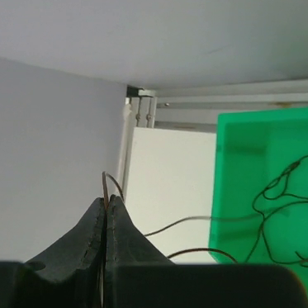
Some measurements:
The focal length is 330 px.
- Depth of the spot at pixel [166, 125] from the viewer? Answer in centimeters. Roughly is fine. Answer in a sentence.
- The spot at pixel [166, 125] lies at roughly 53 centimeters from the camera.
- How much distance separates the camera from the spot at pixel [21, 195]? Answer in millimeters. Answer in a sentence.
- Seen from the camera, the spot at pixel [21, 195] lies at a depth of 491 millimeters.
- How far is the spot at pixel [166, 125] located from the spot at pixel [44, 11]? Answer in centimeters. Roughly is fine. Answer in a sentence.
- The direct distance between the spot at pixel [166, 125] and the spot at pixel [44, 11] works out to 29 centimeters.
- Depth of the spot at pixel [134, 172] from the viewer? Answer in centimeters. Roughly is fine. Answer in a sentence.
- The camera sees the spot at pixel [134, 172] at a depth of 56 centimeters.
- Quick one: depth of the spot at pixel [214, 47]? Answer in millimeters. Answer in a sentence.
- From the lens, the spot at pixel [214, 47] is about 322 millimeters away.
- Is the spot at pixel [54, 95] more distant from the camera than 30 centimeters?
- yes
